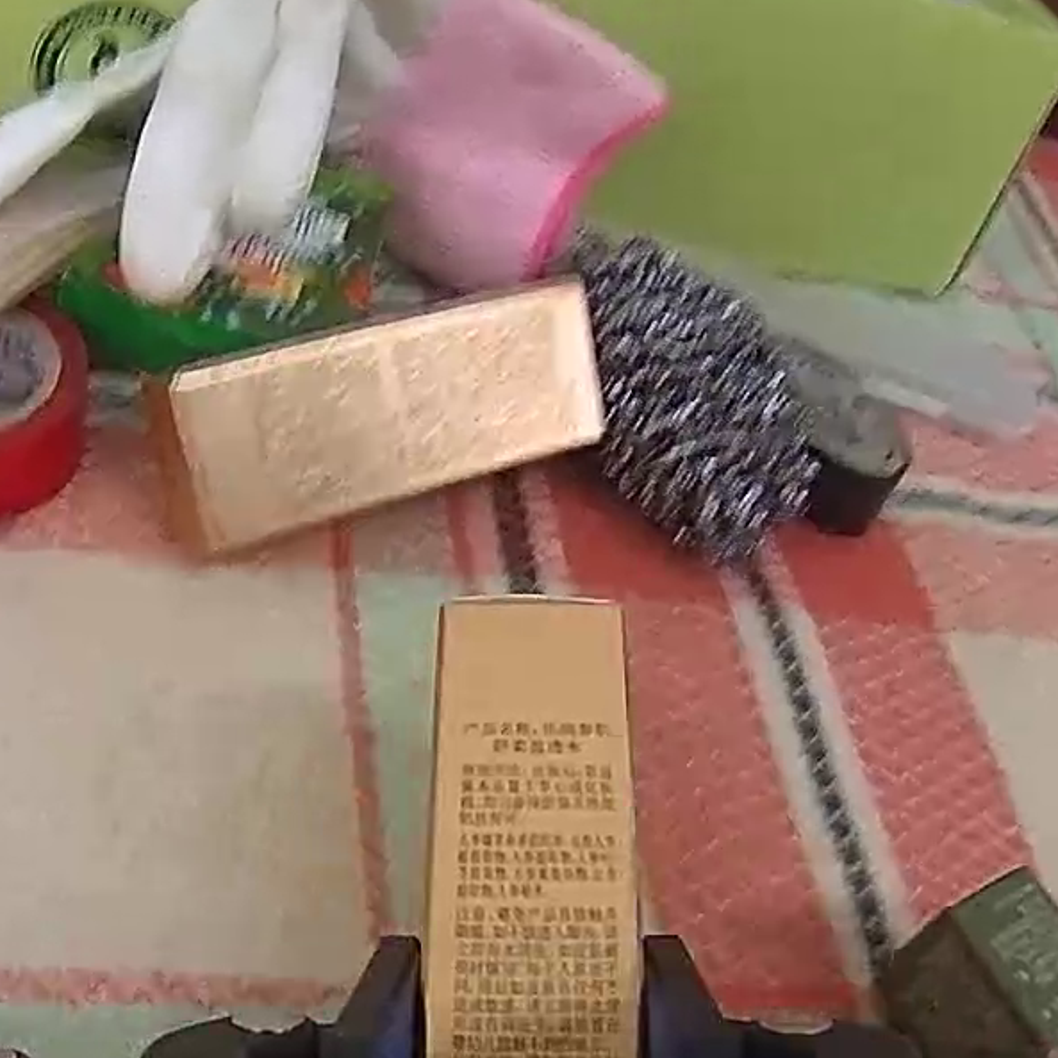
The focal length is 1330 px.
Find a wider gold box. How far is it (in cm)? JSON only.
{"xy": [536, 882], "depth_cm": 13.9}
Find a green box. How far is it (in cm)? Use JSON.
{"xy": [864, 75], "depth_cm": 29.2}
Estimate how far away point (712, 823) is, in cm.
22.1
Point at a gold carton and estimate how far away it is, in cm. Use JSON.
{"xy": [368, 414], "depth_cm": 22.3}
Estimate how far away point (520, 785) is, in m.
0.15
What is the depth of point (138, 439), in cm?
24.3
